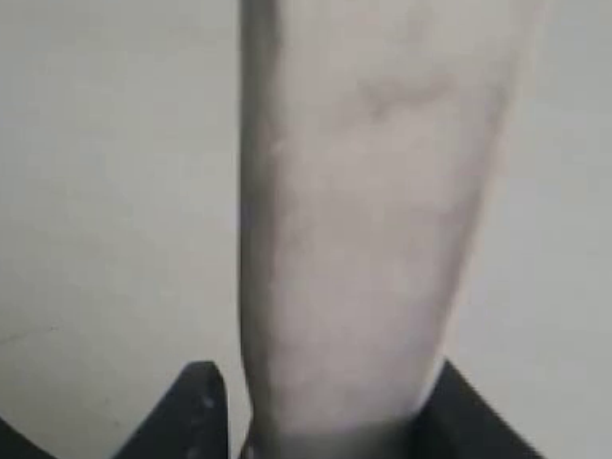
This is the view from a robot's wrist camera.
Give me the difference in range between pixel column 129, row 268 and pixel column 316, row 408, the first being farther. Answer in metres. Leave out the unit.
0.312
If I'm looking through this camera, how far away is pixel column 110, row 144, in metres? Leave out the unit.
0.471
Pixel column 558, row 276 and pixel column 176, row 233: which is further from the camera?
pixel column 176, row 233
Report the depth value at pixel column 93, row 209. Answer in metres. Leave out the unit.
0.453
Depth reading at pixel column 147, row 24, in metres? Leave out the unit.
0.508
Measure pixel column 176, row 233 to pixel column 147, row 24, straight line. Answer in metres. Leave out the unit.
0.166
